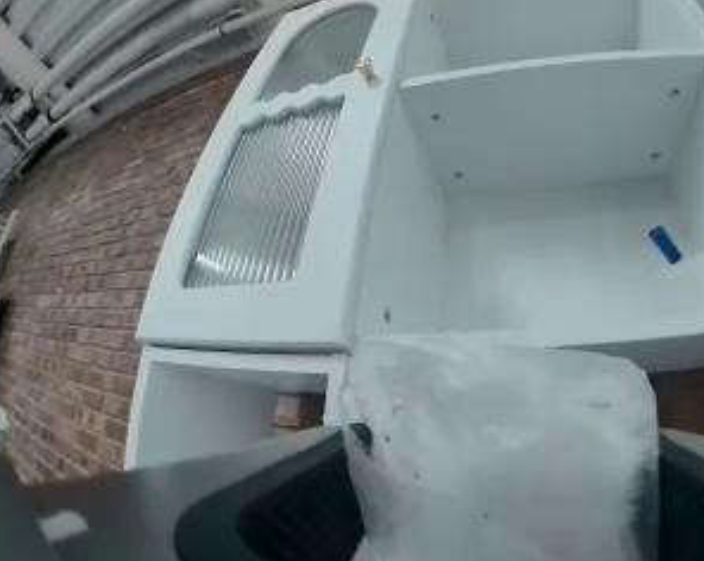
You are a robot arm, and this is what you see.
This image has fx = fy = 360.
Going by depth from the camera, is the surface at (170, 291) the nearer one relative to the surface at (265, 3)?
yes

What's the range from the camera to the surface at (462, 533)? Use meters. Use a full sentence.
Looking through the camera, the surface at (462, 533) is about 0.070 m away.

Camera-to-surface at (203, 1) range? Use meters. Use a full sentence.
The surface at (203, 1) lies at roughly 1.313 m from the camera.

